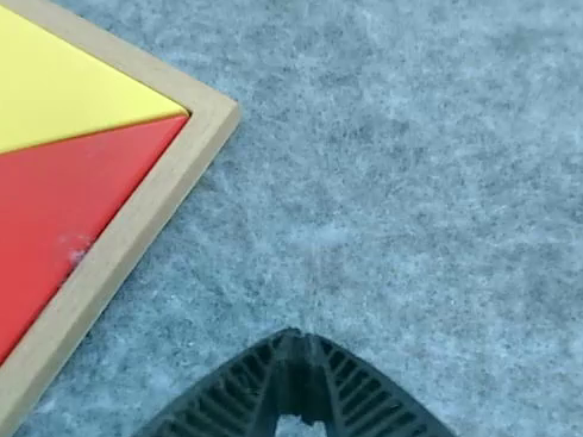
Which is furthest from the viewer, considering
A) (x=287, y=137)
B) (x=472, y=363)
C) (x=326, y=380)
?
(x=287, y=137)

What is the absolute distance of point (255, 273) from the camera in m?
0.158

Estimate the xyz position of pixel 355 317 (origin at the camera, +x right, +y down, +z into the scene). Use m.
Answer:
(0.018, 0.028, 0.150)

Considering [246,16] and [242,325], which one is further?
[246,16]

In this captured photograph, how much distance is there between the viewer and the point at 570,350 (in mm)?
141

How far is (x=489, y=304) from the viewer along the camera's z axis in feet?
0.483

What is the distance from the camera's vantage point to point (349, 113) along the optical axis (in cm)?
17.2

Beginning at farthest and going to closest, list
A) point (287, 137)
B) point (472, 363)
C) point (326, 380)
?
point (287, 137), point (472, 363), point (326, 380)

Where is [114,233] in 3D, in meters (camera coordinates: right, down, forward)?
(-0.050, 0.005, 0.156)

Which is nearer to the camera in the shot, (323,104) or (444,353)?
(444,353)

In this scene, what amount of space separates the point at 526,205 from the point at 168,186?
10.5 centimetres

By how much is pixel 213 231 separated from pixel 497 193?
0.086 meters

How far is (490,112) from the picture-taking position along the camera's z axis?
16.6 cm

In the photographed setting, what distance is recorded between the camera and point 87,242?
0.511 ft

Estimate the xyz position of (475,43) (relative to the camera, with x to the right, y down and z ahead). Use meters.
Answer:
(0.060, -0.057, 0.175)

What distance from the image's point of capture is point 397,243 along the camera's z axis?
15.6cm

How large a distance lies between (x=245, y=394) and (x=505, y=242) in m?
0.090

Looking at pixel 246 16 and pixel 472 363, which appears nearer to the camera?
pixel 472 363

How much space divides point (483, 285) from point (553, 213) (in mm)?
31

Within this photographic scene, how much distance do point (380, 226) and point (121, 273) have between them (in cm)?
7.5

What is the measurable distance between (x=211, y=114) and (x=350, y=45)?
5.3cm

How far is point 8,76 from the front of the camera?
17.7cm

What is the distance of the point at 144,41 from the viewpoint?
0.189 metres
